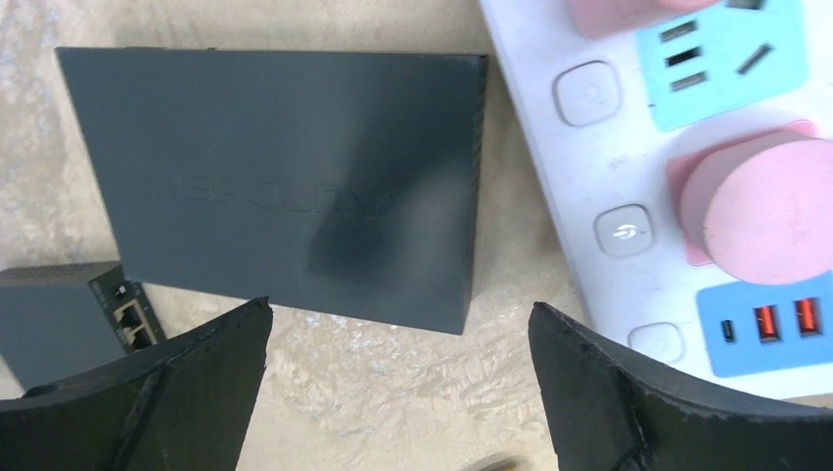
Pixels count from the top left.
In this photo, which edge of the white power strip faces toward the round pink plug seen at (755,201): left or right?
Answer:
Right
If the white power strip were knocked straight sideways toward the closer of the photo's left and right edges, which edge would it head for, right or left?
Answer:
Right
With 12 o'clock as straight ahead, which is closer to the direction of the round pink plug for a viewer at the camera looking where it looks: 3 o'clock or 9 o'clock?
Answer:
3 o'clock
